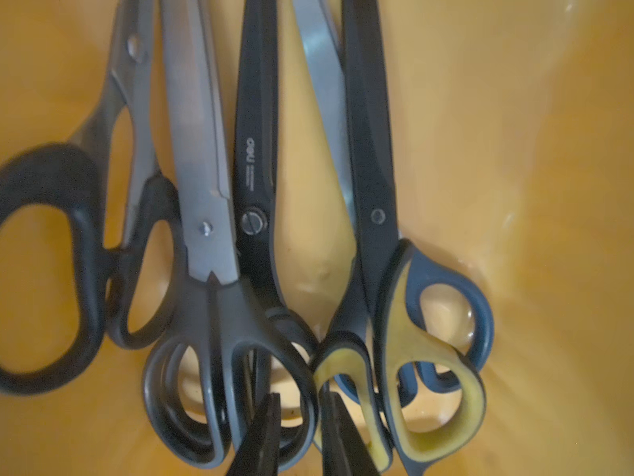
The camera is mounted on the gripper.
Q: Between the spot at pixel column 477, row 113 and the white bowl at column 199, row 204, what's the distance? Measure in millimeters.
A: I can't tell, because I don't see any white bowl.
